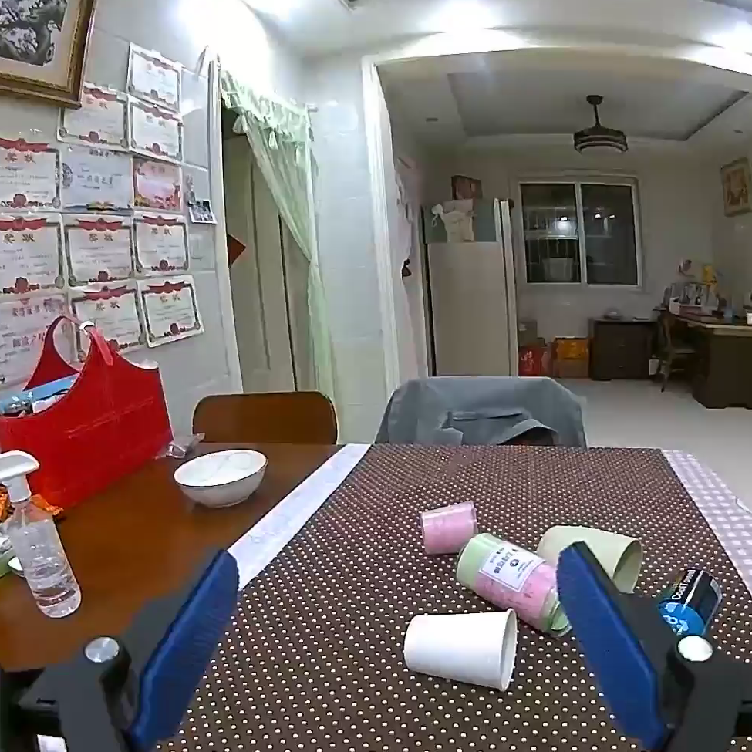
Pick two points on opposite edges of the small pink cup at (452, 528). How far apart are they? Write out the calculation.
True span ≈ 6.6 cm
Edges: (422, 534), (476, 525)
Span in pixels = √((476 − 422)² + (534 − 525)²) = 55 px
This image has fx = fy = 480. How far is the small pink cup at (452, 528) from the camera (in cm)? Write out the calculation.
Depth = focal length × true span ÷ span in pixels = 480 × 6.6 ÷ 55 = 57.6 cm
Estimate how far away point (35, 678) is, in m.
0.062
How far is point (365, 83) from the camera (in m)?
2.152
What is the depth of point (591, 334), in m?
4.569
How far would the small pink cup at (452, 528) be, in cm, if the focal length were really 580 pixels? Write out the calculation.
Depth = focal length × true span ÷ span in pixels = 580 × 6.6 ÷ 55 = 69.6 cm
